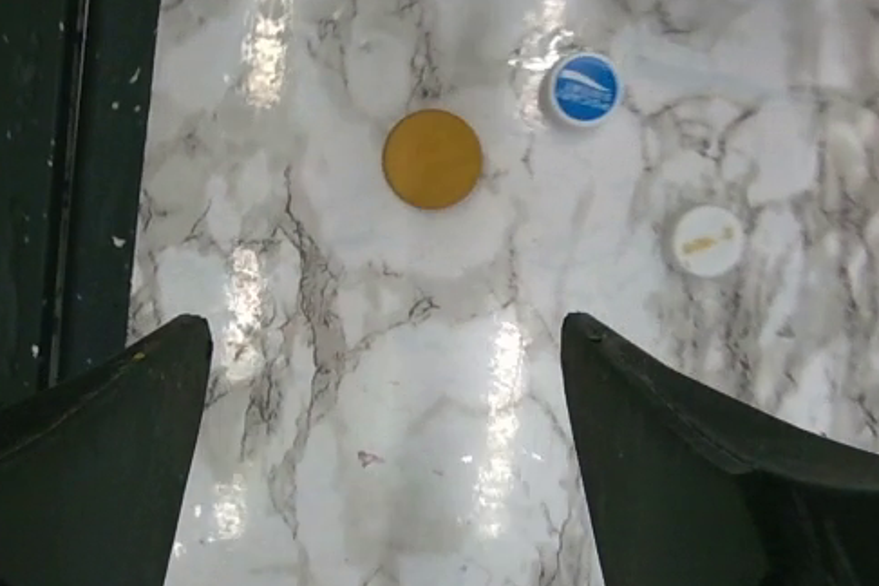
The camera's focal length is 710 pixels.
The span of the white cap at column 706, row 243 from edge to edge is 0.029 metres.
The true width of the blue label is 0.024 metres.
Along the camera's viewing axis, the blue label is 0.272 metres out.
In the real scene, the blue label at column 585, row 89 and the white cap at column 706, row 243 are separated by 0.077 metres, point to point.
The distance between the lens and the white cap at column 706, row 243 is 0.279 metres.
